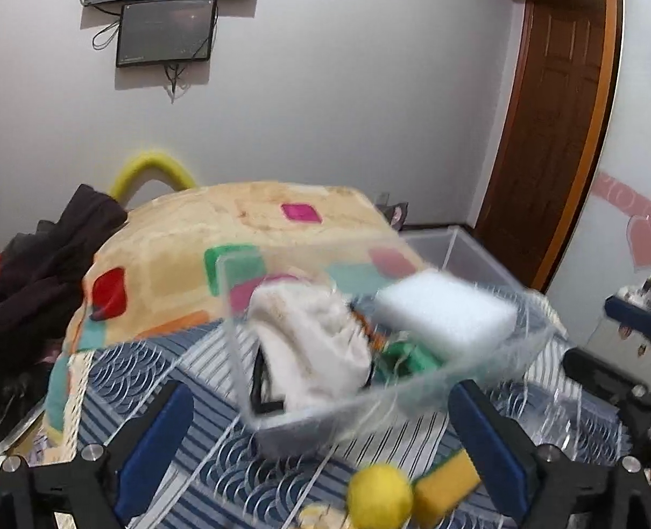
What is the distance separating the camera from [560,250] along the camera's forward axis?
3.748ft

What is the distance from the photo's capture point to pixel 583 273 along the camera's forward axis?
3.444ft

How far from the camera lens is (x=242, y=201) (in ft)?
2.553

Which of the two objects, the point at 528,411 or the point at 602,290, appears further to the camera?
the point at 602,290

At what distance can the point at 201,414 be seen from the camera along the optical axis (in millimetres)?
223

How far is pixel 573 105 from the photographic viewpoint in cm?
139.2

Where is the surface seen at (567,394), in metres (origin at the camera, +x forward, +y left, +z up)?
(0.254, -0.251, -0.128)

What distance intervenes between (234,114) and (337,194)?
2.508 ft

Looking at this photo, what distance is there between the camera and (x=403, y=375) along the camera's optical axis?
246mm

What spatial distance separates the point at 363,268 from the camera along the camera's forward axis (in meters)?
0.332

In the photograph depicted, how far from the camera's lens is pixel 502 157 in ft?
6.572

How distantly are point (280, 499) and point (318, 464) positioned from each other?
0.127 feet

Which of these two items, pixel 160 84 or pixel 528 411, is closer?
pixel 528 411

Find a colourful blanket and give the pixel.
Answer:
(241, 230)

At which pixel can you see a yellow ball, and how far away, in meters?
(381, 499), 0.152 meters

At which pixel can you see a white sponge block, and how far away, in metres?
[445,314], 0.264 metres

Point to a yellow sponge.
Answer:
(445, 488)

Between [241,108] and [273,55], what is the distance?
0.947 ft

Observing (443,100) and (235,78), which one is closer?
(235,78)

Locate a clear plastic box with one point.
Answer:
(408, 383)

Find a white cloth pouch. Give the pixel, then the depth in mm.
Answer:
[311,343], 214 mm

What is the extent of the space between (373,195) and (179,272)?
156.2 centimetres

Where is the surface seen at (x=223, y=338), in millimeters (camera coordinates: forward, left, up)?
(289, 94, -67)
